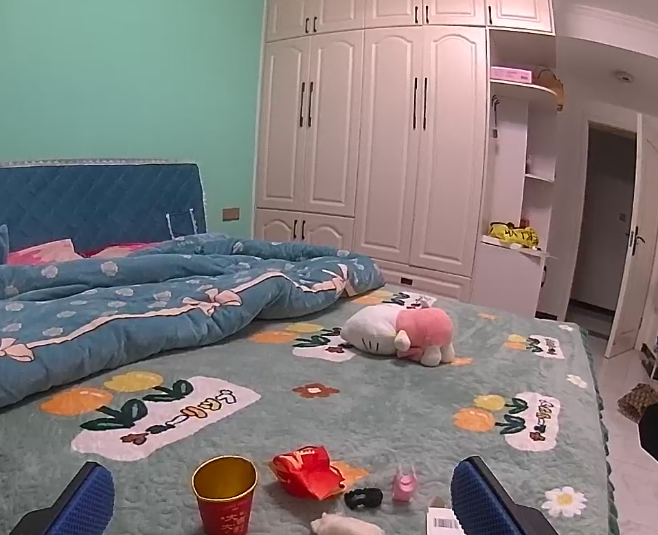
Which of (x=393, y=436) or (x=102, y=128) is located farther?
(x=102, y=128)

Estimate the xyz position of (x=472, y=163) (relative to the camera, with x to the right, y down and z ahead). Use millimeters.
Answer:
(846, -638, 2366)

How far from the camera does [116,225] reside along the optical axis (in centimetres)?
205.4

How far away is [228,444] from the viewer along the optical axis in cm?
57.7

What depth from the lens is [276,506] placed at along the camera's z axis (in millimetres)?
450

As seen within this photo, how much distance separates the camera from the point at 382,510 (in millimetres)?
465

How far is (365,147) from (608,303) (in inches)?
155.51

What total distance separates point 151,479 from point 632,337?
402.2cm

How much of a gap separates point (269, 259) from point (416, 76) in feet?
5.147

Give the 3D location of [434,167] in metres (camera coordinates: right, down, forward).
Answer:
(0.640, -0.620, 2.480)

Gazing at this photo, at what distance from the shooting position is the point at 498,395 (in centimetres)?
81.2

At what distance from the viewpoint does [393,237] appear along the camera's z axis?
8.717 feet

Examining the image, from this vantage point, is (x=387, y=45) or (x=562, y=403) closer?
(x=562, y=403)

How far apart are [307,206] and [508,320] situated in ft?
5.854

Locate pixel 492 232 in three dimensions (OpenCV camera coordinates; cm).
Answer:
(99.9, -24.7, 247.2)

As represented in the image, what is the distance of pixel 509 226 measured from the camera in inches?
99.81

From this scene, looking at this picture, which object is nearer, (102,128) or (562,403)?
(562,403)

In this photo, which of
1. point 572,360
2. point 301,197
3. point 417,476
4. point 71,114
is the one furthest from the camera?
point 301,197

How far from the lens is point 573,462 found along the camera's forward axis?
1.821 ft

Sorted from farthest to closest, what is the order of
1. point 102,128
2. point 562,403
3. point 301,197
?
point 301,197, point 102,128, point 562,403

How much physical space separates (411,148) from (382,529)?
2.398 metres

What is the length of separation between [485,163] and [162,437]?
2299 millimetres

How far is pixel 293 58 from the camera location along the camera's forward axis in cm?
282.9
